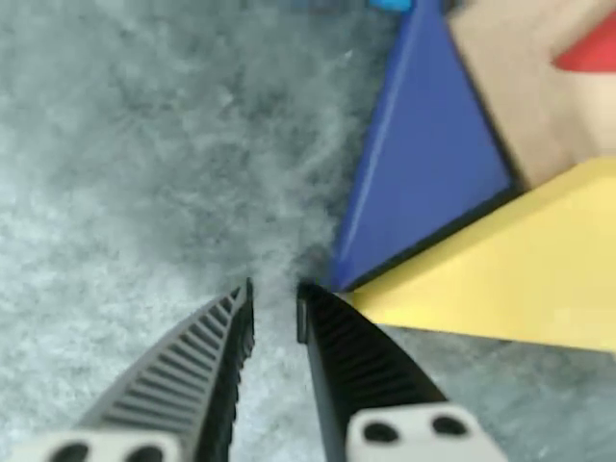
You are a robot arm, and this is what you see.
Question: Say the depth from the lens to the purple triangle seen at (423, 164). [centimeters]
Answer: The camera is 10.2 cm from the purple triangle seen at (423, 164).

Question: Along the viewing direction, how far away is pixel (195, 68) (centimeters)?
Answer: Pixel (195, 68) sits about 9.0 cm away.

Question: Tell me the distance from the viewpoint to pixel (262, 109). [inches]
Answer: Pixel (262, 109) sits about 3.7 in away.

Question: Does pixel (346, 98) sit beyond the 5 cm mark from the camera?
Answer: Yes.

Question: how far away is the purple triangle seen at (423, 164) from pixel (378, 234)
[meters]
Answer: ~0.020 m

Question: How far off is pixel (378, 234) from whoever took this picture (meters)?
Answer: About 0.109 m from the camera.

